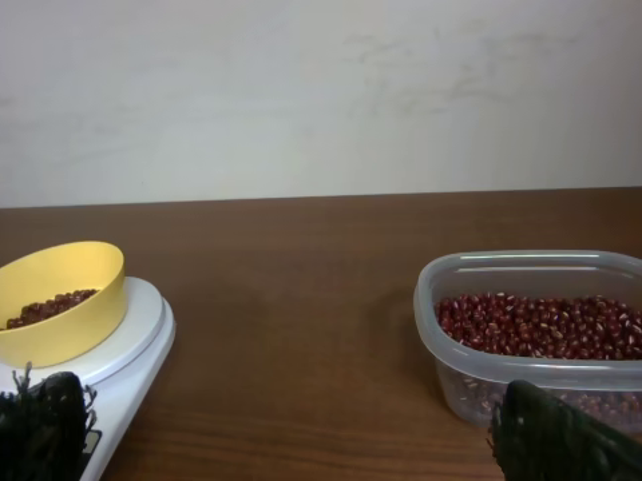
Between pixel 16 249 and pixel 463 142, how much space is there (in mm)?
614

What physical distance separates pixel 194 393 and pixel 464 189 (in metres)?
0.45

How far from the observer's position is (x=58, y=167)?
2.146 feet

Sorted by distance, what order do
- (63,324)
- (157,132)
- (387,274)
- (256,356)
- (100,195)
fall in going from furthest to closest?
(100,195)
(157,132)
(387,274)
(256,356)
(63,324)

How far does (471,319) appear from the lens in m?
0.31

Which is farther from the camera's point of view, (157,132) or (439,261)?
(157,132)

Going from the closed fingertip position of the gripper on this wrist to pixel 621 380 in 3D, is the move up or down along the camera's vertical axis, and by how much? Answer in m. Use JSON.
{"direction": "down", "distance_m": 0.035}

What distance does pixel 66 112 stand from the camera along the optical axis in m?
0.61

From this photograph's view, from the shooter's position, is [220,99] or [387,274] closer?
[387,274]

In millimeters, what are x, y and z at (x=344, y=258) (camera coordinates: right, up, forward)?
(25, -20, 478)

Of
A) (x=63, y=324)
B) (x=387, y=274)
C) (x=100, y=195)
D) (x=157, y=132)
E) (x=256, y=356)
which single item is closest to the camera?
(x=63, y=324)

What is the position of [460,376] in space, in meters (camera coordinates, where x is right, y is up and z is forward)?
(0.080, -0.078, 0.253)

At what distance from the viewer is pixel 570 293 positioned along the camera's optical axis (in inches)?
12.59

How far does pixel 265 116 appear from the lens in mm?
585

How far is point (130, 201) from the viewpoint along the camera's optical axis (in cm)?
67.1

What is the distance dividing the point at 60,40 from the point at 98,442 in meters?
0.54

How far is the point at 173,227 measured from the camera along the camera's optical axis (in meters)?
0.58

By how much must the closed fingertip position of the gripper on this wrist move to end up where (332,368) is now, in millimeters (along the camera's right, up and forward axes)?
(14, -65, 244)

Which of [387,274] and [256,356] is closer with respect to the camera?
[256,356]

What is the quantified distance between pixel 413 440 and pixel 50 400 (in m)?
0.25

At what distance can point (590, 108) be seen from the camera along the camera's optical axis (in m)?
0.54

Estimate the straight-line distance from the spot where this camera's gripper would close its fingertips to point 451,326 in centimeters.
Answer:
22.8

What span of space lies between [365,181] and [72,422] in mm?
554

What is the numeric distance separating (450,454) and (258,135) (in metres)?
0.46

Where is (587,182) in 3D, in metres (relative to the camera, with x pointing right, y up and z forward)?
(0.348, 0.076, 0.585)

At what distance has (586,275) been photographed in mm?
314

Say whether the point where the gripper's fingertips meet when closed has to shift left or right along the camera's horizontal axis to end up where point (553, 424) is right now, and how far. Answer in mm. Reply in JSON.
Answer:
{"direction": "right", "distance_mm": 47}
